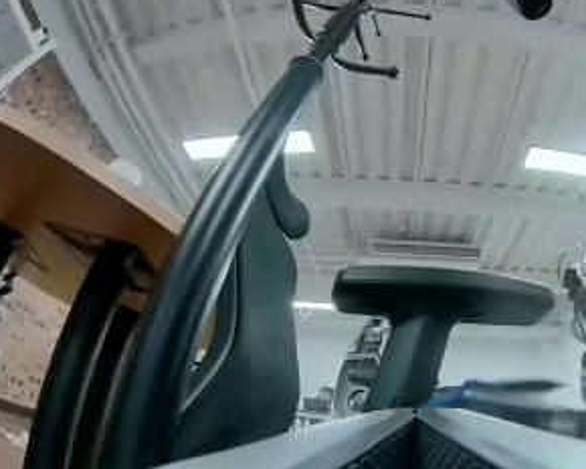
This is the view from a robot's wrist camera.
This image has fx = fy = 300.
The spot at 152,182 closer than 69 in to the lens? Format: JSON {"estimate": false}
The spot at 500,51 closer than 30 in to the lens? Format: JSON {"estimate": false}
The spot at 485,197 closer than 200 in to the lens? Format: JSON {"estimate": true}
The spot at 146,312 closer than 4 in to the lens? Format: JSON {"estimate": false}
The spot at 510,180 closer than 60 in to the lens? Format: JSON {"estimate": false}
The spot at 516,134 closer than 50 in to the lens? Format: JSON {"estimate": false}
